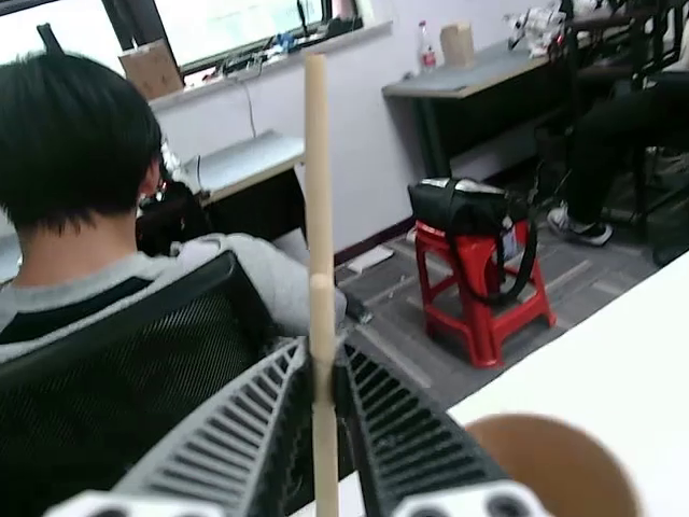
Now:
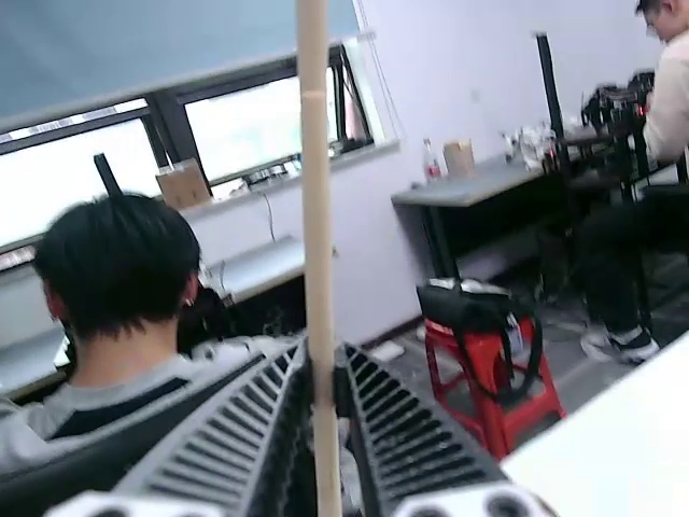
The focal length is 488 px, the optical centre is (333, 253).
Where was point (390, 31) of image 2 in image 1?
out of view
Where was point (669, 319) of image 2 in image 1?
[665, 223]
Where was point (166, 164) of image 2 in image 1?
[131, 46]
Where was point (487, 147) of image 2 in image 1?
[488, 31]
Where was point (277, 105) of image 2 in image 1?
out of view
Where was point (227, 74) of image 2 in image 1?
out of view
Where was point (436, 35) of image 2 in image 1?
out of view
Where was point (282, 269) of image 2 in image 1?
[264, 166]
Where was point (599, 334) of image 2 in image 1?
[593, 235]
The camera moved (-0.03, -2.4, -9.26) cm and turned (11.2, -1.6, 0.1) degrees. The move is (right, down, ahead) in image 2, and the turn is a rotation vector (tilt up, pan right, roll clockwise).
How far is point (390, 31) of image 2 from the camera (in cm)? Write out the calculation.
Same point in image 1: out of view, so can't triangulate
Depth ≈ 244.6 cm
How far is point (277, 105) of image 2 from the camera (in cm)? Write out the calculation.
Same point in image 1: out of view, so can't triangulate
Depth ≈ 235.8 cm
